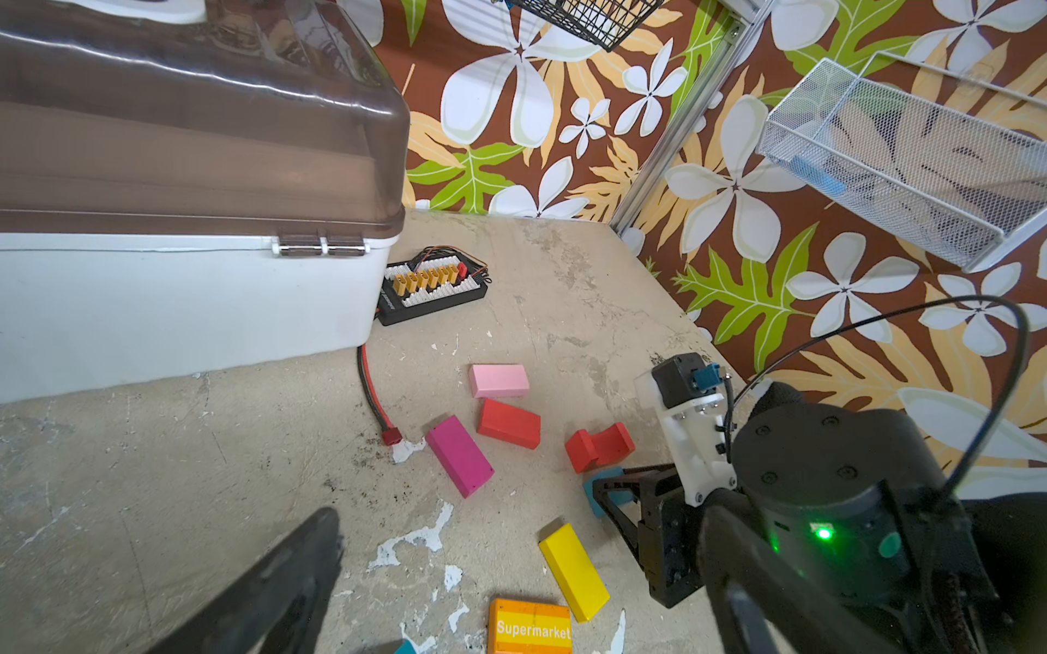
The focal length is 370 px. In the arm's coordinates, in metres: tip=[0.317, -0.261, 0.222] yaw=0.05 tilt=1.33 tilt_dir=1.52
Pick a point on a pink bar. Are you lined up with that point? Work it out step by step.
Pink bar: pixel (452, 443)
Where the gripper would land if it went straight down: below the image
Error right in the image ≈ 0.019 m
Error up in the image ≈ 0.135 m
Image right, in the arm's axes = (cos(yaw), sin(yaw)) = (cos(0.05), sin(0.05)) = (0.999, 0.050)
Image up, in the arm's axes = (-sin(yaw), cos(yaw)) = (-0.050, 0.999)
Move = error right * image right + error up * image up = 0.019 * (0.999, 0.050) + 0.135 * (-0.050, 0.999) = (0.012, 0.136) m
Target = tip + move = (0.317, -0.261) + (0.012, 0.136) = (0.329, -0.125) m
Length of the move = sqrt(0.012^2 + 0.136^2) = 0.137 m
Lined up (within 0.02 m)? 0.137 >= 0.02, so no
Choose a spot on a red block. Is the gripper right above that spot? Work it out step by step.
Red block: pixel (507, 423)
Where the gripper would land if it went straight down: below the image
Error right in the image ≈ 0.067 m
Error up in the image ≈ 0.165 m
Image right, in the arm's axes = (cos(yaw), sin(yaw)) = (cos(0.05), sin(0.05)) = (0.999, 0.050)
Image up, in the arm's axes = (-sin(yaw), cos(yaw)) = (-0.050, 0.999)
Move = error right * image right + error up * image up = 0.067 * (0.999, 0.050) + 0.165 * (-0.050, 0.999) = (0.059, 0.168) m
Target = tip + move = (0.317, -0.261) + (0.059, 0.168) = (0.376, -0.093) m
Length of the move = sqrt(0.059^2 + 0.168^2) = 0.178 m
Lined up (within 0.02 m)? 0.178 >= 0.02, so no
